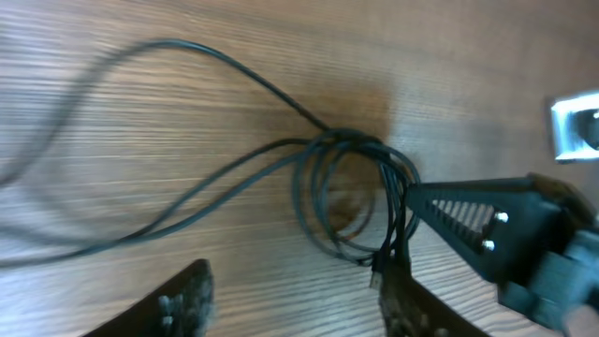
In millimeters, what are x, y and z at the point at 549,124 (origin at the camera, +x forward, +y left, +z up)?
(357, -297, 53)

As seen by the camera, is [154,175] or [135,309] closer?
[135,309]

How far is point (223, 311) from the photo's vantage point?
0.213 metres

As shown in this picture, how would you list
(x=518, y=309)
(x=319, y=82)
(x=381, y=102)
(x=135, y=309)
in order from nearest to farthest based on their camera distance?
(x=135, y=309) → (x=518, y=309) → (x=319, y=82) → (x=381, y=102)

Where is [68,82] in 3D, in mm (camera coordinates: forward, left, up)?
(159, 122, 46)

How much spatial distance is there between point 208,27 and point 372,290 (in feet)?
0.805

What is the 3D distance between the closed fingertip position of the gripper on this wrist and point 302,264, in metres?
0.147

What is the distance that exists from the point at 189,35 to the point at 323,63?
9.2 cm

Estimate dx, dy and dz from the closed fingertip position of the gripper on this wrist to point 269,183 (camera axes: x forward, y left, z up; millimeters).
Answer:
(120, 21, 23)

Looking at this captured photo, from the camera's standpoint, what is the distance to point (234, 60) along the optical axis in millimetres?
193

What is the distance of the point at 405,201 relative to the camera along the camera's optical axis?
23.3cm

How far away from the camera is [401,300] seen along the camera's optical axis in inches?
3.01

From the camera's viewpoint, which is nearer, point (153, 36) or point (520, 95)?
point (153, 36)

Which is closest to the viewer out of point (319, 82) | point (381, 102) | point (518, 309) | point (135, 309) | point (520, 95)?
point (135, 309)

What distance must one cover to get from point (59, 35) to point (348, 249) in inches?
9.25

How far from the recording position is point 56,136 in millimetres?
159

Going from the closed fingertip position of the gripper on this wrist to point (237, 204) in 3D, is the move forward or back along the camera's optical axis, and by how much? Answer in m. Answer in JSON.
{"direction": "forward", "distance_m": 0.112}

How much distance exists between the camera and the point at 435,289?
30.8 centimetres

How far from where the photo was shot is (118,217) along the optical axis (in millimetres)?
177

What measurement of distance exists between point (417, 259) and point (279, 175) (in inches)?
6.66

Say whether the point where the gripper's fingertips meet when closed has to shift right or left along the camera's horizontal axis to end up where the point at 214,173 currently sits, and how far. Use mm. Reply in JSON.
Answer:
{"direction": "left", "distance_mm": 55}

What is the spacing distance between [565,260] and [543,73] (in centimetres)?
27.4

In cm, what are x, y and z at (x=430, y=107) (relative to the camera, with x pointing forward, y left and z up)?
(27.1, -11.6, 5.5)

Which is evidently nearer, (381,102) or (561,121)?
(561,121)

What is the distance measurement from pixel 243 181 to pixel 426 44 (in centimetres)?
19.4

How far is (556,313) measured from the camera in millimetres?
159

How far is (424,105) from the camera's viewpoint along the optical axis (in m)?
0.268
